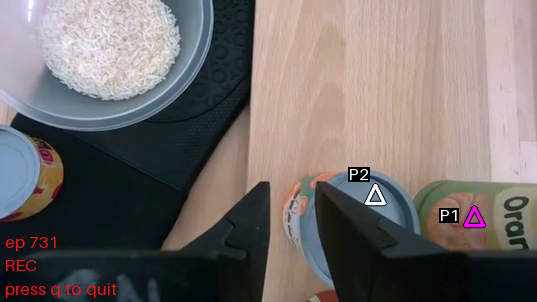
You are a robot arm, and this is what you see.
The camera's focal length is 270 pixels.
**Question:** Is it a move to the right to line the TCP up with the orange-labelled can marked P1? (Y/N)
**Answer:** Y

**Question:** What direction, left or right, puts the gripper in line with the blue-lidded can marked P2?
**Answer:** Right

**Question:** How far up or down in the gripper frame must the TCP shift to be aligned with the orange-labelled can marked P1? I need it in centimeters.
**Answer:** 3 cm down

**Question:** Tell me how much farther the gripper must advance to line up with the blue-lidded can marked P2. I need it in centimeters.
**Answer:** 3 cm

